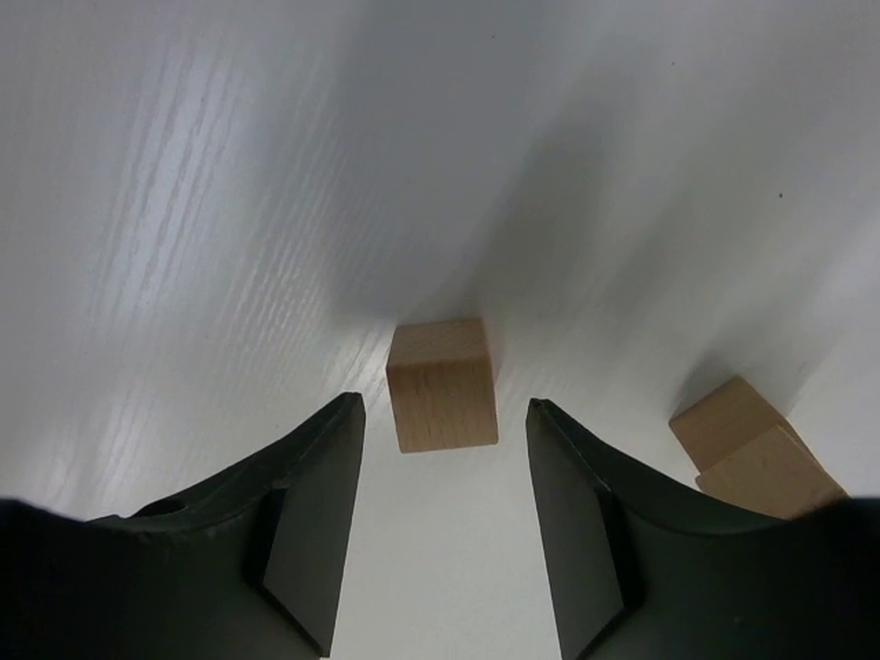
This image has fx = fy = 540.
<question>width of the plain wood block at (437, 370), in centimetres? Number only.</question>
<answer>2.9</answer>
